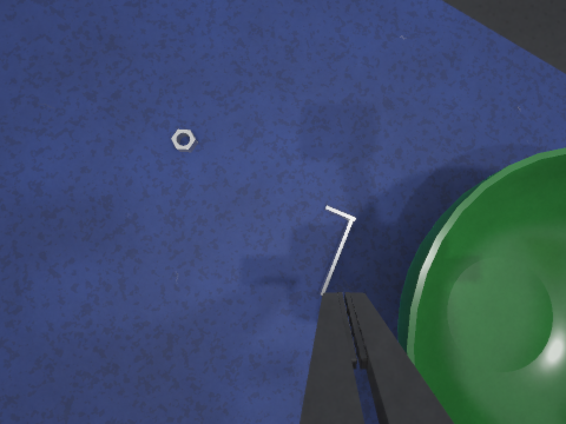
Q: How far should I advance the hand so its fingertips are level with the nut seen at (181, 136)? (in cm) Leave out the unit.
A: 8.0
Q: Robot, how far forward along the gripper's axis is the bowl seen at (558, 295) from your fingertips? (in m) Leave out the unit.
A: 0.059
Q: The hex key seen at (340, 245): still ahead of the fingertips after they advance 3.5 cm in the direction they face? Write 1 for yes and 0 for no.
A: 1
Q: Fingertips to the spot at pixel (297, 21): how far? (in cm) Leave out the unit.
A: 19.2
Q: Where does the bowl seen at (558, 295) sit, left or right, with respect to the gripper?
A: right
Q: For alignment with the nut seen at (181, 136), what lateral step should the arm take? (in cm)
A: left 9.8
